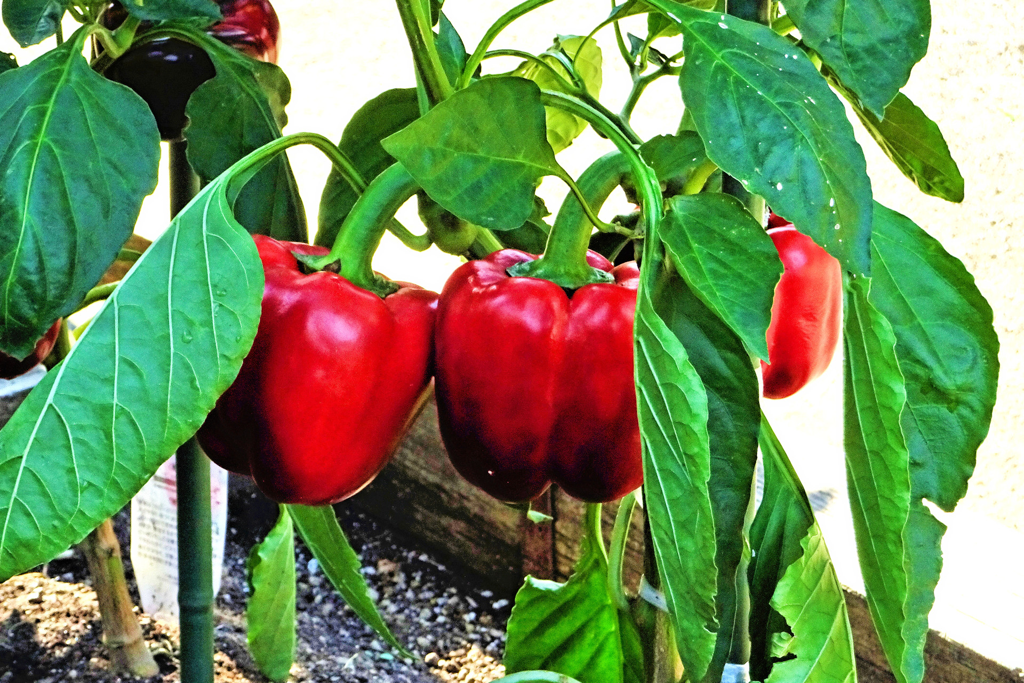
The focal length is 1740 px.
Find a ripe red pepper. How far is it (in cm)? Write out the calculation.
Location: (322, 382)
Edge pixels: (268, 494), (366, 290)
Apparent span = sqrt((366 - 268)**2 + (494 - 290)**2) = 226 px
Actual span ~ 8.5 cm
Depth = focal length * actual span / apparent span = 1740 * 8.5 / 226 = 65.4 cm
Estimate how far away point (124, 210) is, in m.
0.607
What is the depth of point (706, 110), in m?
0.549
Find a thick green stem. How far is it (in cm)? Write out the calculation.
Location: (370, 228)
Edge pixels: (348, 279), (397, 163)
Apparent span = sqrt((397 - 348)**2 + (279 - 163)**2) = 126 px
Actual span ~ 4.7 cm
Depth = focal length * actual span / apparent span = 1740 * 4.7 / 126 = 64.9 cm
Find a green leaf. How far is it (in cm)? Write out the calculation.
Location: (936, 354)
Edge pixels: (905, 216), (951, 511)
Apparent span = sqrt((951 - 905)**2 + (511 - 216)**2) = 299 px
Actual span ~ 10.5 cm
Depth = focal length * actual span / apparent span = 1740 * 10.5 / 299 = 61.1 cm
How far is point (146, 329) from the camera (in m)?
0.558
